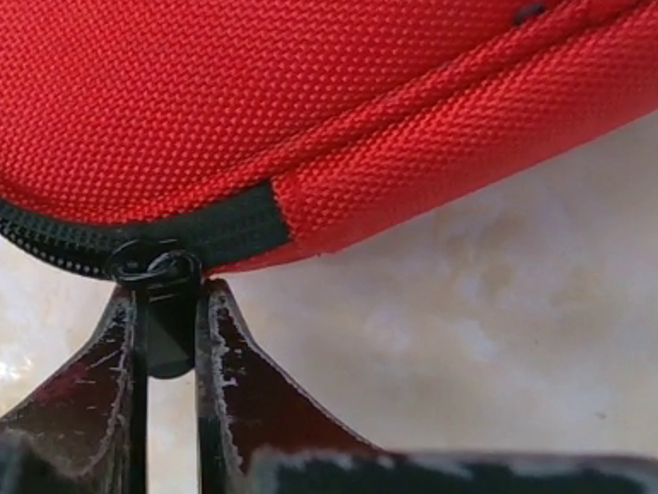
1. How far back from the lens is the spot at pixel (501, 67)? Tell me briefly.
11.8 cm.
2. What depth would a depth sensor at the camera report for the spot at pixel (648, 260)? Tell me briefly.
Looks like 20.1 cm.
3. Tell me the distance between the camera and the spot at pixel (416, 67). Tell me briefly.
Maybe 11.7 cm.
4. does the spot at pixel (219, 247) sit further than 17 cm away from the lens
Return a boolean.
false
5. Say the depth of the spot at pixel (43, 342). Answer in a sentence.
It's about 21.4 cm away.
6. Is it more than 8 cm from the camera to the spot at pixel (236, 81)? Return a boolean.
true
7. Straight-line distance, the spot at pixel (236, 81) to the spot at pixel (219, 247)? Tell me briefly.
roughly 2.7 cm
